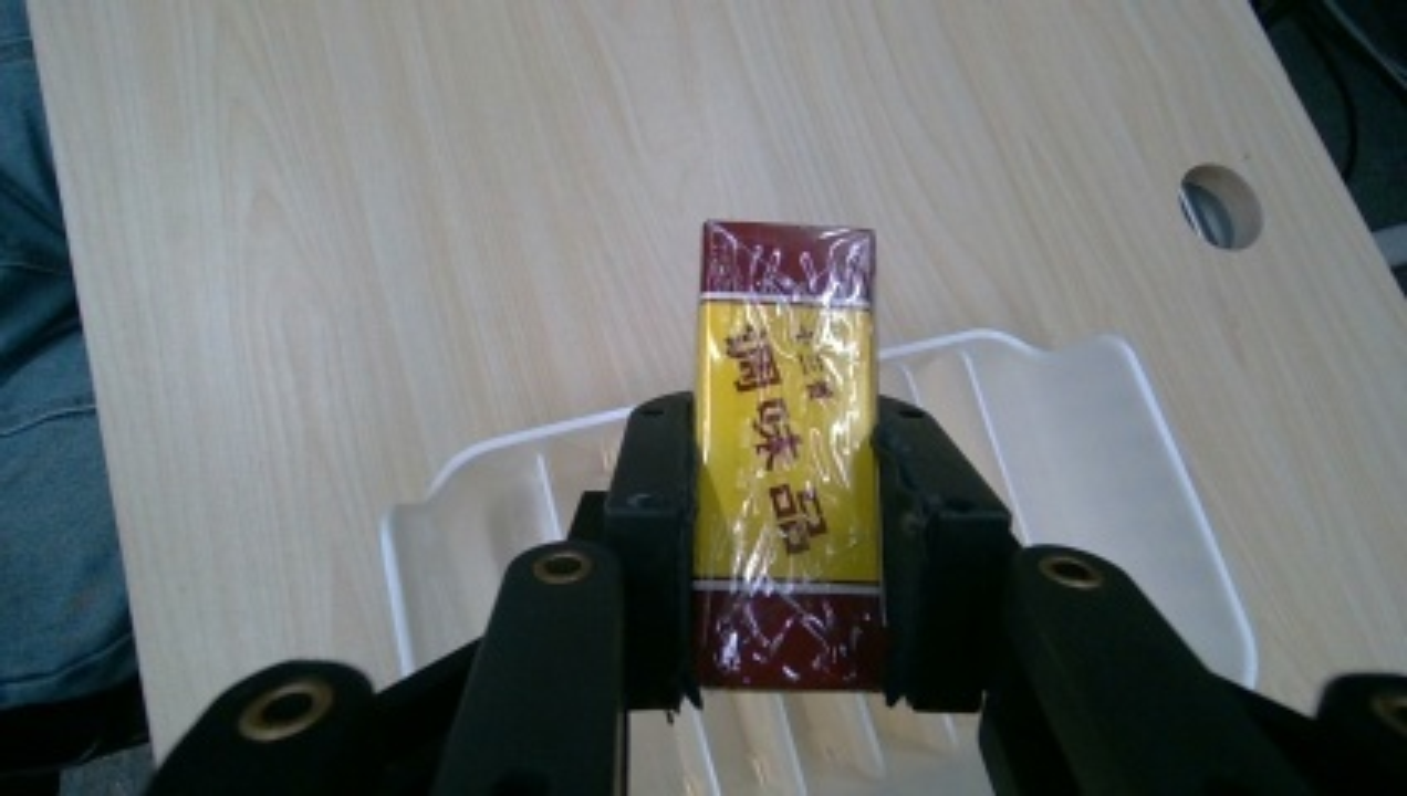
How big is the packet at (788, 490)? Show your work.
Actual size ≈ 6.5 cm
Edges: (788, 227), (788, 688)
Size in pixels = 688 − 227 = 461 px
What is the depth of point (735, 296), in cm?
10.5
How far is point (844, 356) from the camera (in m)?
0.102
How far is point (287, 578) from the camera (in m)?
0.260
